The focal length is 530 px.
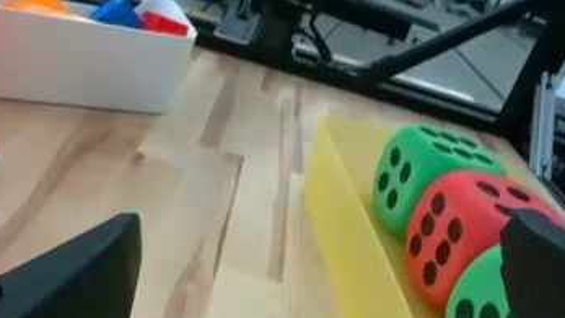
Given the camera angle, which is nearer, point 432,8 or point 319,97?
point 319,97

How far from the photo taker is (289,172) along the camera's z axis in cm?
48.4

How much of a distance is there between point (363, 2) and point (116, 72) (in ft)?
2.585

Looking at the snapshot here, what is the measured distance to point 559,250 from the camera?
8.7 cm

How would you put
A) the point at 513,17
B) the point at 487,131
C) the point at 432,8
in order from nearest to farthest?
the point at 513,17 < the point at 487,131 < the point at 432,8

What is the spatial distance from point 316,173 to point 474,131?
1.353 feet

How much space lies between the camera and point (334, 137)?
18.10 inches

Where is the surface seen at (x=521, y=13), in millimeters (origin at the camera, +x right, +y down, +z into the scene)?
(317, -192, 697)

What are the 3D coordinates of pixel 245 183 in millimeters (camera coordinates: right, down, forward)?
(-32, 20, 443)

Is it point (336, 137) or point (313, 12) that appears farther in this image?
point (313, 12)

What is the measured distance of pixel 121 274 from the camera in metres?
0.095

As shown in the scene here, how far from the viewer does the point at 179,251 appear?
0.344m

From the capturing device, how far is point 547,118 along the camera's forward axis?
705mm

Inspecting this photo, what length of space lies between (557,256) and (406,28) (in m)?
1.125

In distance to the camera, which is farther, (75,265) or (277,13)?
(277,13)

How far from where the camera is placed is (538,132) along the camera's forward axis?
0.704m

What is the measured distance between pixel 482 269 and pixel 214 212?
0.615ft

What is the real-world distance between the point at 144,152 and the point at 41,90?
11.0 centimetres

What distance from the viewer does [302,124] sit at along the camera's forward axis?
59.0 cm

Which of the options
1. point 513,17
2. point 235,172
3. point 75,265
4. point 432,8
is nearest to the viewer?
point 75,265

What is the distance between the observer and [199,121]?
0.521 m

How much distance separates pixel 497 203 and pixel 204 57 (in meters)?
0.447

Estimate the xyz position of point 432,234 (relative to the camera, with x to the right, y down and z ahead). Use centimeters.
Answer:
(10.4, 5.2, 37.2)
